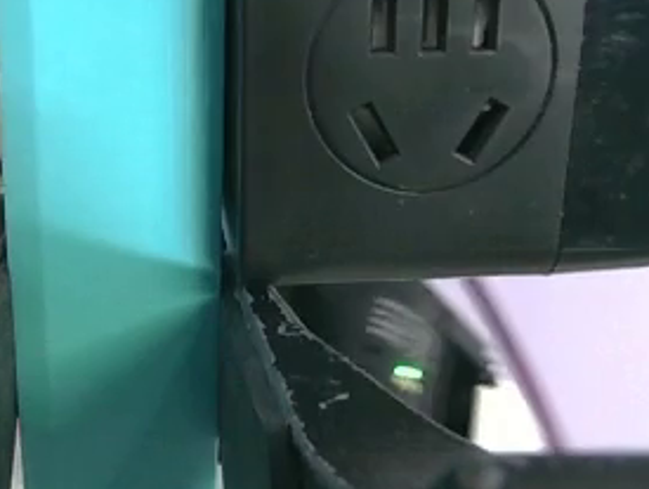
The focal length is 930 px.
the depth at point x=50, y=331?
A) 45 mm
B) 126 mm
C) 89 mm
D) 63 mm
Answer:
B
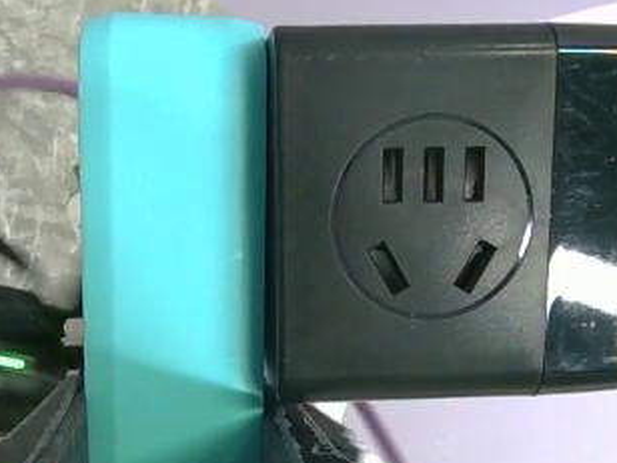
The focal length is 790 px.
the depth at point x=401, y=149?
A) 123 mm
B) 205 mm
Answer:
A
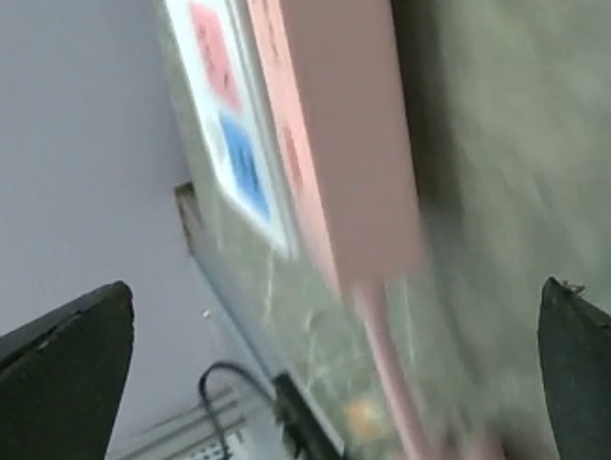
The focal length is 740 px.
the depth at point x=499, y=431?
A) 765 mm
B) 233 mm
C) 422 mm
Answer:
B
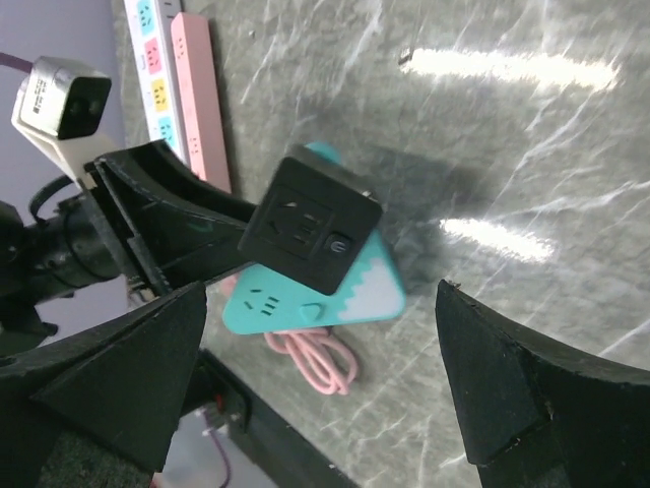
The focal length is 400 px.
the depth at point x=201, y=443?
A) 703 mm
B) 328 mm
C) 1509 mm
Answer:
A
